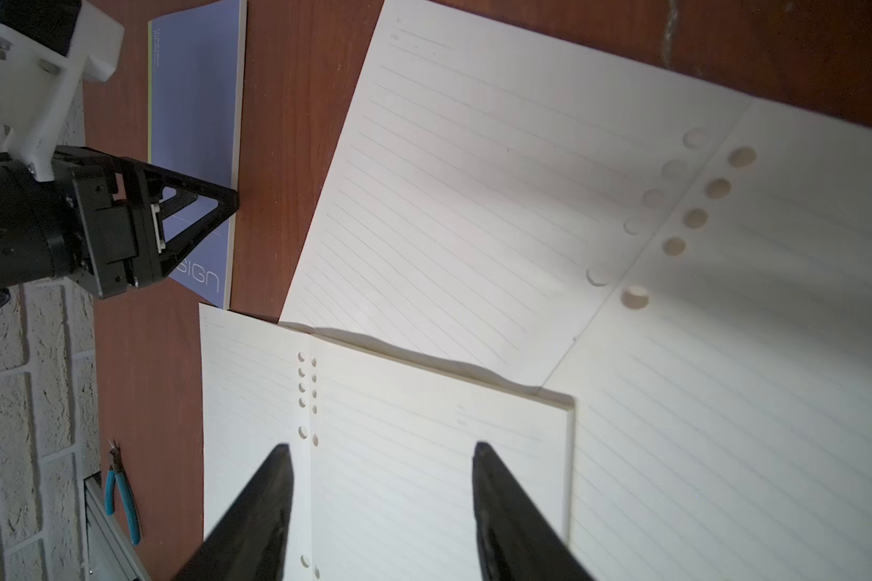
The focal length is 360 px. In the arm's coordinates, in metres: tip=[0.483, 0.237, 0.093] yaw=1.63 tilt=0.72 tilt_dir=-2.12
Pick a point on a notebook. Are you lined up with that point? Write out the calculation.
Notebook: at (193, 116)
Spot straight below the gripper: (492, 378)
Gap right in the picture ~ -0.253 m
Gap up in the picture ~ 0.147 m
Picture right, in the arm's axes = (cos(yaw), sin(yaw)) = (cos(1.63), sin(1.63)) = (-0.059, 0.998)
Picture up, in the arm's axes = (-sin(yaw), cos(yaw)) = (-0.998, -0.059)
Move = gap right * picture right + gap up * picture up = -0.253 * (-0.059, 0.998) + 0.147 * (-0.998, -0.059) = (-0.132, -0.261) m
New position = tip + move = (0.483, 0.237) + (-0.132, -0.261) = (0.351, -0.024) m
Length of the move = sqrt((-0.132)**2 + (-0.261)**2) = 0.292 m
Lined up (within 0.02 m)? 0.292 >= 0.02, so no
